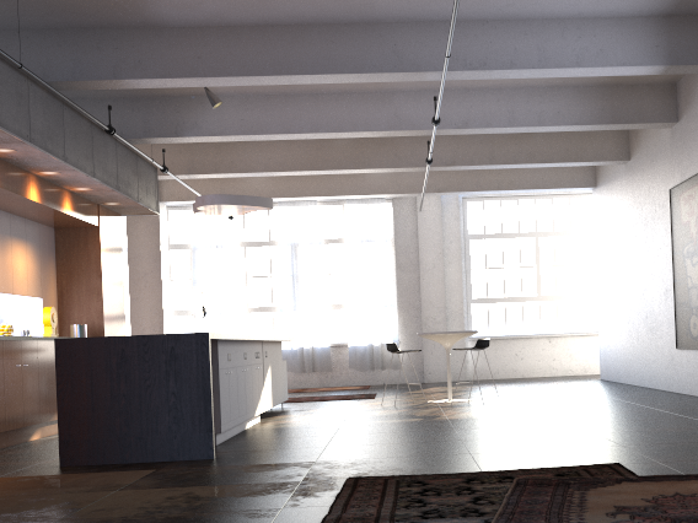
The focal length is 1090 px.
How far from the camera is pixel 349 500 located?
18.2 feet

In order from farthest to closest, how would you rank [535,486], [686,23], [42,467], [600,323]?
[600,323] → [686,23] → [42,467] → [535,486]

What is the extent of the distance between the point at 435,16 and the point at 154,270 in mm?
10017

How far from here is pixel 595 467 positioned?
6.32 metres

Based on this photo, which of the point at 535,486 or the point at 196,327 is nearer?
the point at 535,486

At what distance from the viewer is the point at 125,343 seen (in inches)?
331

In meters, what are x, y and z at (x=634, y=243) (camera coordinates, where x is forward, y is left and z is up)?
(16.29, -4.34, 0.28)

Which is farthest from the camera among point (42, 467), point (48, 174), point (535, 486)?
point (48, 174)

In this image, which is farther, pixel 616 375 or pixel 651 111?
pixel 616 375

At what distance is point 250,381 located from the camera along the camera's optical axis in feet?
37.3

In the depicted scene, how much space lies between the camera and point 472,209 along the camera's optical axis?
22.4 metres

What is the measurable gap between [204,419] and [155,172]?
738 centimetres

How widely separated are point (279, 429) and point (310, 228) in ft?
37.5

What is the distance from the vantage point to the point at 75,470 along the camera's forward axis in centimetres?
800

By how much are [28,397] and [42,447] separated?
95 cm

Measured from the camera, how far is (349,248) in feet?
72.7

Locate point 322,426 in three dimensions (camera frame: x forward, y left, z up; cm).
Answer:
(1111, 27, -169)

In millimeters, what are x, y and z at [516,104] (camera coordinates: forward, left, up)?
(13692, -2105, 1968)

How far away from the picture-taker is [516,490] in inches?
216

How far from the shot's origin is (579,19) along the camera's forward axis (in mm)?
10791

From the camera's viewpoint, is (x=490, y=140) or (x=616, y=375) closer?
(x=490, y=140)

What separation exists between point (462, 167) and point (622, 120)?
354 centimetres

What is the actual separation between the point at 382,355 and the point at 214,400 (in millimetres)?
12579
